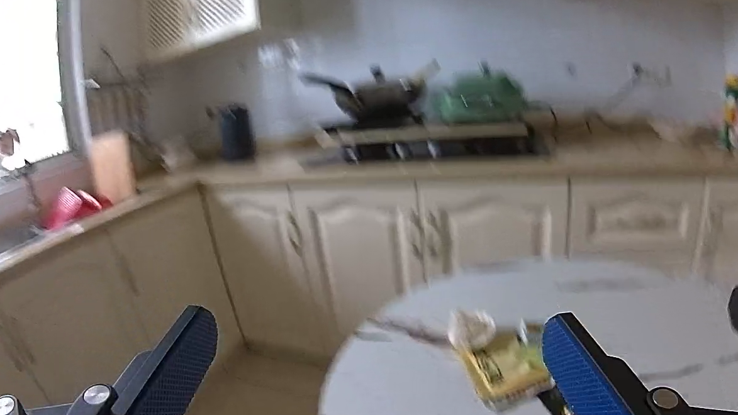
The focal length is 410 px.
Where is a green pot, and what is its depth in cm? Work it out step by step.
Pixel: (486, 95)
Edge pixels: (478, 72), (481, 123)
Apparent size = sqrt((481 - 478)^2 + (123 - 72)^2) = 51 px
Actual size: about 14.7 cm
Distance = focal length * actual size / apparent size = 410 * 14.7 / 51 = 118.2 cm
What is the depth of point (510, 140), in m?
1.138
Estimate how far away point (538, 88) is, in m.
1.458
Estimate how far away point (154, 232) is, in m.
1.238
